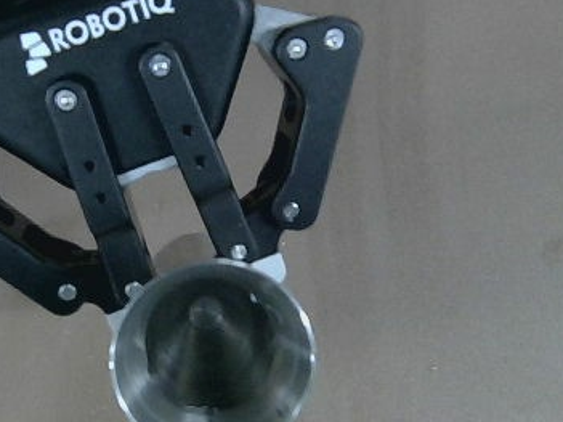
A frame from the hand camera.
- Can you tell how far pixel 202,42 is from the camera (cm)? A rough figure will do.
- 19 centimeters
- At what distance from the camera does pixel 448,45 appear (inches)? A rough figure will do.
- 15 inches
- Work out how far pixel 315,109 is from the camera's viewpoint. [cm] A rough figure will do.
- 20 centimeters
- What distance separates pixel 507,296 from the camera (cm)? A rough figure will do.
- 38 centimeters
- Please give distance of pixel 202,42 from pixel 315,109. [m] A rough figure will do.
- 0.03 meters
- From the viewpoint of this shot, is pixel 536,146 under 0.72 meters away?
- Yes
